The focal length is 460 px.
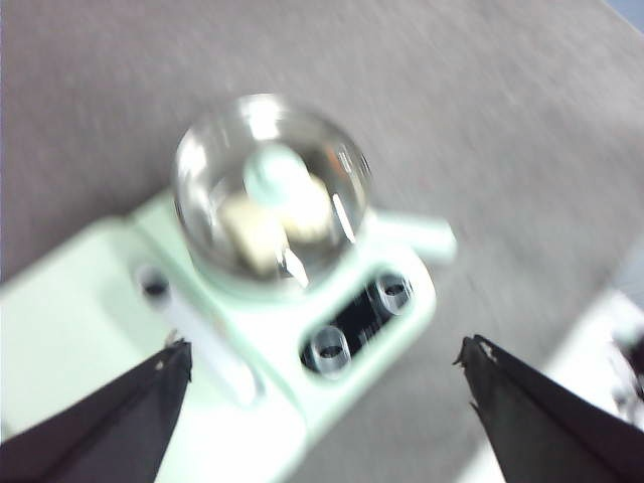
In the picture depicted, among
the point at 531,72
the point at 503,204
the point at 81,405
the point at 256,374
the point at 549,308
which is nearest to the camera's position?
the point at 81,405

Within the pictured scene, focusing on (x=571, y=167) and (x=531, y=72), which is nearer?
(x=571, y=167)

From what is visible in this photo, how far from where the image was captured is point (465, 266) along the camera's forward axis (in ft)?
1.73

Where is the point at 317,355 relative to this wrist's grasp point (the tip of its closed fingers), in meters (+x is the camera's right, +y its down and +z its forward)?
(-0.011, 0.069, 0.272)

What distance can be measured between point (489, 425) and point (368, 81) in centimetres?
54.1

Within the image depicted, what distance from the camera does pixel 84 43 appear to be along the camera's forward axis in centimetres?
53.5

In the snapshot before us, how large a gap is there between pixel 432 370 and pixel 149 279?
0.30m

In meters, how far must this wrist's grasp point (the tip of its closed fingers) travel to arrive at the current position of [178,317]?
0.24

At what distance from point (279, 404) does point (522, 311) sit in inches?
12.14

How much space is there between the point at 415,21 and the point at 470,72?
0.346ft

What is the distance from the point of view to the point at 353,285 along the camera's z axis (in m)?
0.44

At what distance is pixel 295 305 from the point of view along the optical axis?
1.376ft

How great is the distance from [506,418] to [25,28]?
0.65 m

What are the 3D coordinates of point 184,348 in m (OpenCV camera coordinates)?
(-0.037, 0.027, 0.118)

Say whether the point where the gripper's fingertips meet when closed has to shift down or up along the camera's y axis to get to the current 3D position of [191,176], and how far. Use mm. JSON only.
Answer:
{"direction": "up", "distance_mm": 81}

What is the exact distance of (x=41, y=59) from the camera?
520mm

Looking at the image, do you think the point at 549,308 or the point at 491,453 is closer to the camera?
the point at 491,453

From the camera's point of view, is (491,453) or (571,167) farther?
(571,167)

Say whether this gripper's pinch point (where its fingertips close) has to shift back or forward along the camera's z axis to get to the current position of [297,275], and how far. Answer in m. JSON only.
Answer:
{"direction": "forward", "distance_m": 0.226}

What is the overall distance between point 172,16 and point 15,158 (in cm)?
25.0

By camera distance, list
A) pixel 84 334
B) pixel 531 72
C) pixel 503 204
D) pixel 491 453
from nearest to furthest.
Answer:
pixel 84 334 < pixel 491 453 < pixel 503 204 < pixel 531 72

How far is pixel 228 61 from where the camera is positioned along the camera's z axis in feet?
1.84

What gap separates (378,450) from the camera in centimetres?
44.7

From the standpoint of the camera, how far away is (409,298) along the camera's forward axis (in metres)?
0.43

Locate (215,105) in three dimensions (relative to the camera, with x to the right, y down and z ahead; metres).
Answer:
(-0.134, -0.161, 0.538)

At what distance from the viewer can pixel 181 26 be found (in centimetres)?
56.6

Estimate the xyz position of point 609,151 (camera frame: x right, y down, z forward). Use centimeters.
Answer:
(37.6, -12.2, 61.8)
